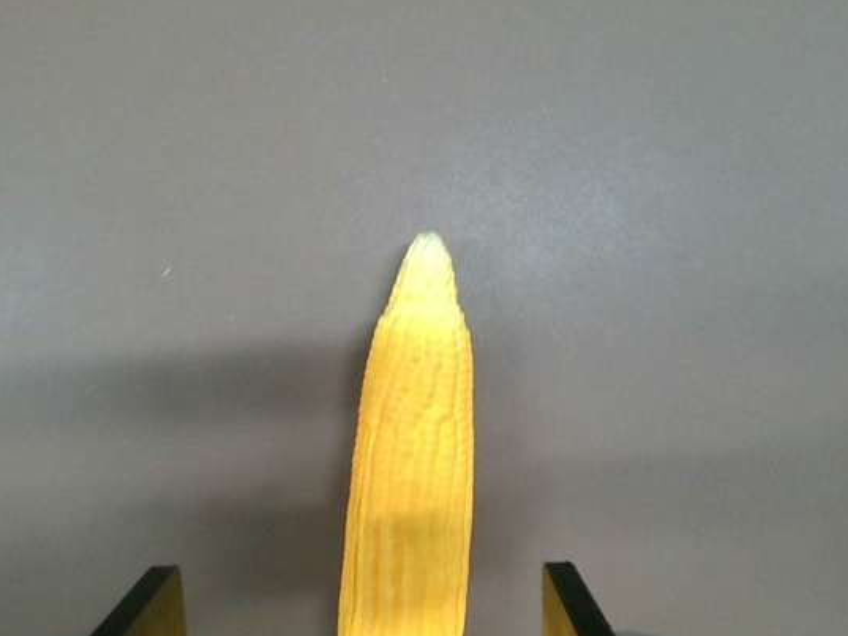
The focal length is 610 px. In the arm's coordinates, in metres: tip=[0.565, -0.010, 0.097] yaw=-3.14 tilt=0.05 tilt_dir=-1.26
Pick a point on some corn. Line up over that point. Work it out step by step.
Corn: pixel (411, 505)
Spot straight below the gripper: (375, 505)
Gap right in the image ≈ 0.012 m
Gap up in the image ≈ 0.001 m
Image right, in the arm's axes = (cos(yaw), sin(yaw)) = (cos(-3.14), sin(-3.14)) = (-1.000, -0.002)
Image up, in the arm's axes = (-sin(yaw), cos(yaw)) = (0.002, -1.000)
Move = gap right * image right + gap up * image up = 0.012 * (-1.000, -0.002) + 0.001 * (0.002, -1.000) = (-0.012, -0.001) m
Goal = tip + move = (0.565, -0.010) + (-0.012, -0.001) = (0.553, -0.011) m
Distance to move = sqrt((-0.012)^2 + (-0.001)^2) = 0.012 m
Lined up to begin with (within 0.02 m)? 0.012 < 0.02, so yes
